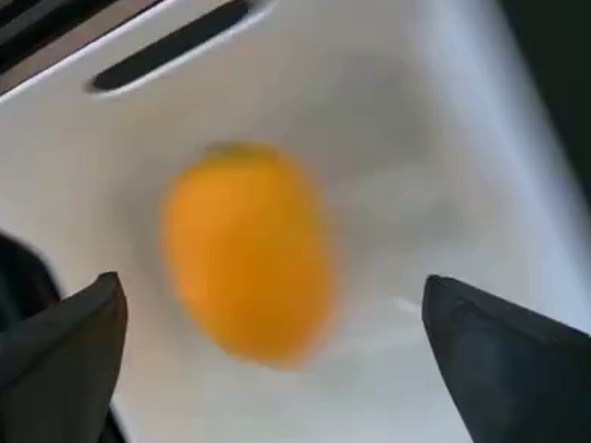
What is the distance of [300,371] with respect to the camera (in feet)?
0.67

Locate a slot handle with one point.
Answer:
(177, 43)

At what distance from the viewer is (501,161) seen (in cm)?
19.1

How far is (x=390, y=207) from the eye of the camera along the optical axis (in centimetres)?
19.6

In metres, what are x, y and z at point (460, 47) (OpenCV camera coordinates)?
(0.061, -0.065, 0.190)

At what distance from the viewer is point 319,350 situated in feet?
0.67

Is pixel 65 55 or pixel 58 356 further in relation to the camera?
pixel 65 55

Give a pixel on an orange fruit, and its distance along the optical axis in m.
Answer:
(248, 253), 0.162 m

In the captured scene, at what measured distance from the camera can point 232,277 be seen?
0.16 m

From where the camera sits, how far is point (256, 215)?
161mm

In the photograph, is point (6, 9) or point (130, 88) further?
point (6, 9)

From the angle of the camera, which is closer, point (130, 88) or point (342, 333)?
point (130, 88)

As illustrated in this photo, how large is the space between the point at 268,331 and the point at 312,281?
2.3 cm

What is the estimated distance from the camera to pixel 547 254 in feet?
0.64

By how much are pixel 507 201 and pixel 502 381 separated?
123mm

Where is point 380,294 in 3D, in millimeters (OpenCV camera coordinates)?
(32, 28, 198)

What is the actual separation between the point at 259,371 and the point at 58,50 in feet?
0.54

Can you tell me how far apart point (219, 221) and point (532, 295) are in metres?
0.12

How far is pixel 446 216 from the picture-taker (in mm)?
194
